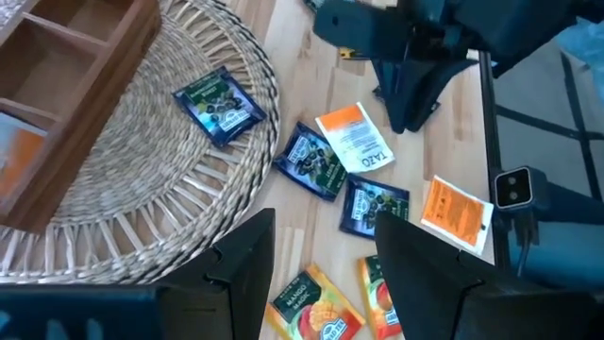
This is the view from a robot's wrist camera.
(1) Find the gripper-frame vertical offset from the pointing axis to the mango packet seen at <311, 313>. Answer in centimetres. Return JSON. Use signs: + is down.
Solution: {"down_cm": 15.8}
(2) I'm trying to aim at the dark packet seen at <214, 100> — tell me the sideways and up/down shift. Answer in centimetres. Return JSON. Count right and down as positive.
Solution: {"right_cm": -10.3, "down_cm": -1.7}
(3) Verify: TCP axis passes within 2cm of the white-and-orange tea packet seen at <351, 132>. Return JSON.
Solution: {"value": false}
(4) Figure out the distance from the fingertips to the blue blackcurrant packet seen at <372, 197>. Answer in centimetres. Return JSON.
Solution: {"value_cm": 23.0}
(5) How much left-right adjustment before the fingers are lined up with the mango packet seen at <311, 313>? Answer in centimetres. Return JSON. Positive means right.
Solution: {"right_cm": -0.4}
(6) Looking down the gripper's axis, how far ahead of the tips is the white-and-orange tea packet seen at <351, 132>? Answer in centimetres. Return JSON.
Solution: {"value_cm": 25.3}
